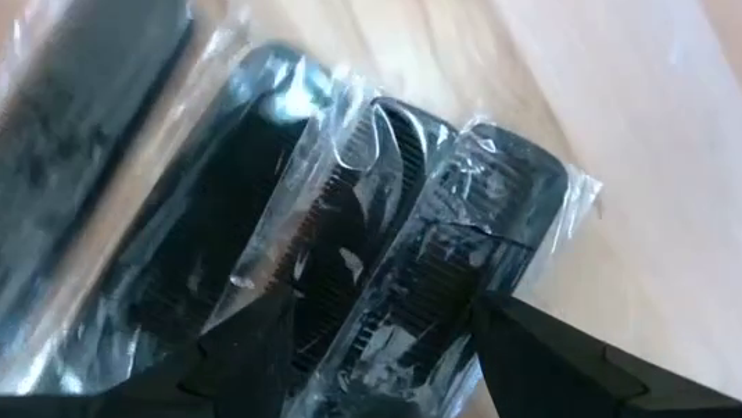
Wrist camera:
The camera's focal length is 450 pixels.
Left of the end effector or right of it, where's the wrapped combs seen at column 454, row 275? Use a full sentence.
Compared with the jaws, the wrapped combs seen at column 454, row 275 is off to the right.
